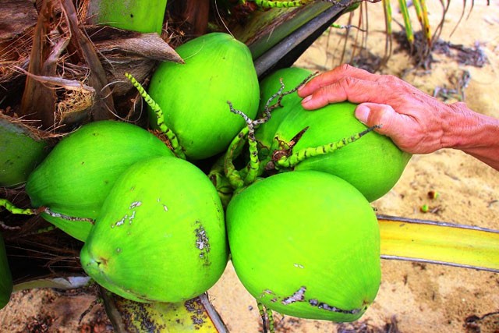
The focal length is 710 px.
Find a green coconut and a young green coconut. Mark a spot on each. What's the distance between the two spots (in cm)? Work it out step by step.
Green coconut: pixel (306, 246), depth ~ 78.1 cm
Young green coconut: pixel (323, 139), depth ~ 88.6 cm
Offset across the image ~ 12.5 cm
Depth offset = 88.6 - 78.1 = 10.5 cm
Straight-line distance = sqrt(offset across the image**2 + depth offset**2) = sqrt(12.5**2 + 10.5**2) = 16.3 cm
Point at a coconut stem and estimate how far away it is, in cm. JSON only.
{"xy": [317, 150], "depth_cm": 85.9}
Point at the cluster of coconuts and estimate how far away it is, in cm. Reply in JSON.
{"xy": [185, 210], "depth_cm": 79.2}
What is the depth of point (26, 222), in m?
0.928
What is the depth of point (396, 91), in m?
0.975
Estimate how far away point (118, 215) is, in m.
0.786
